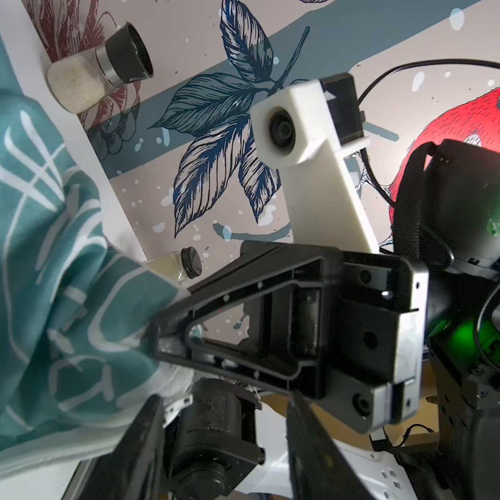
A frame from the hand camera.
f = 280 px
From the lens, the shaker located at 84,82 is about 14.9in away.
